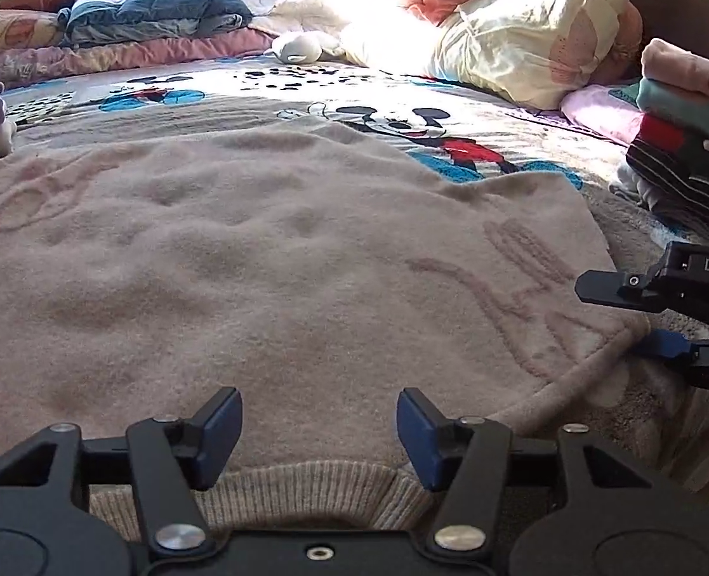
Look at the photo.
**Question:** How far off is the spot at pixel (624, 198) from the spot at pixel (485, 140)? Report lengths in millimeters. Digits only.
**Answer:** 194

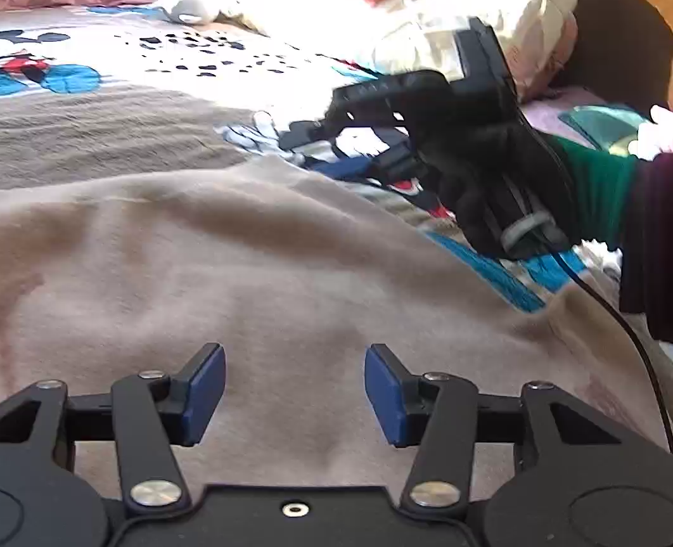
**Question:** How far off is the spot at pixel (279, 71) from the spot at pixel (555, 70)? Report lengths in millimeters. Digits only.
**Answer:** 581

